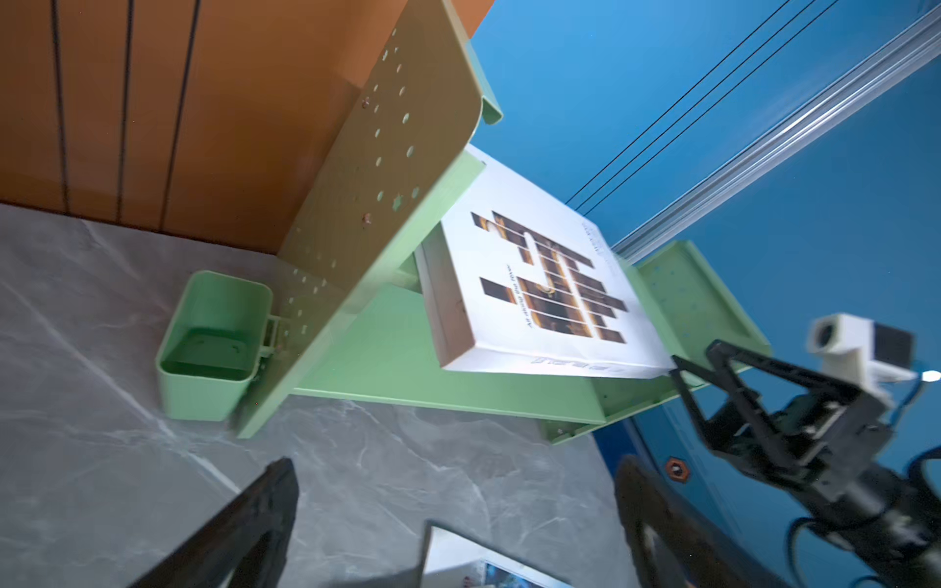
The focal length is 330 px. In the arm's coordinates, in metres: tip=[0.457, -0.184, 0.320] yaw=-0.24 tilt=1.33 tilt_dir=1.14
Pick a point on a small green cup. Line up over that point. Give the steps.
Small green cup: at (213, 346)
Spot straight below the gripper: below the image
Error right in the image ≈ -0.091 m
Error up in the image ≈ 0.174 m
Image right, in the arm's axes = (cos(yaw), sin(yaw)) = (cos(-0.24), sin(-0.24)) = (0.971, -0.238)
Image up, in the arm's axes = (-sin(yaw), cos(yaw)) = (0.238, 0.971)
Move = error right * image right + error up * image up = -0.091 * (0.971, -0.238) + 0.174 * (0.238, 0.971) = (-0.047, 0.191) m
Goal = tip + move = (0.457, -0.184) + (-0.047, 0.191) = (0.410, 0.007) m
Distance to move = sqrt((-0.047)^2 + 0.191^2) = 0.197 m
Lined up to begin with (within 0.02 m)? 0.197 >= 0.02, so no
